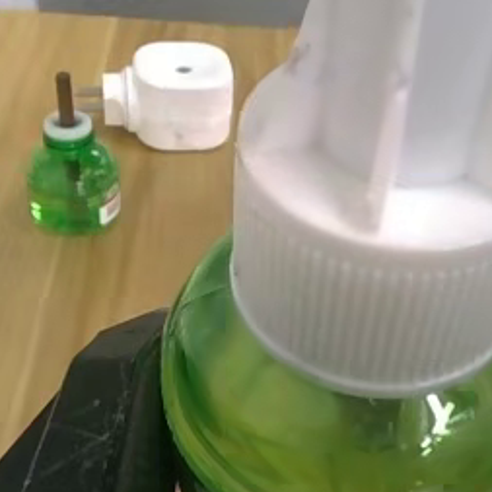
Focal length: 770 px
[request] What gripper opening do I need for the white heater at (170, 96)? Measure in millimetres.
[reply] 72
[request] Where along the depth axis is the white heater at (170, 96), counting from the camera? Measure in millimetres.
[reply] 409
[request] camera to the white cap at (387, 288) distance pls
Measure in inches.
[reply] 2.3
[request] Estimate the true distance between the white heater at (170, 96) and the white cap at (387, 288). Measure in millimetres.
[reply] 369
